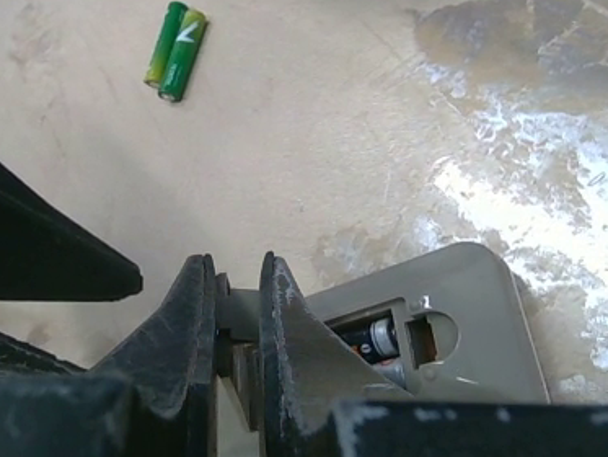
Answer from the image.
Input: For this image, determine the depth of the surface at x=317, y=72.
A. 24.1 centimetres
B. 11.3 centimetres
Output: A
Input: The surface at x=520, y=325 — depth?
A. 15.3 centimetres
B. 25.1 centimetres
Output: A
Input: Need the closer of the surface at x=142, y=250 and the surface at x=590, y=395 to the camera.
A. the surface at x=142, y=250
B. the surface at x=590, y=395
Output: B
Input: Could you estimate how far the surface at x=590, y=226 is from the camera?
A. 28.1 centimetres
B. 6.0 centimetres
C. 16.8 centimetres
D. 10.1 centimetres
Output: C
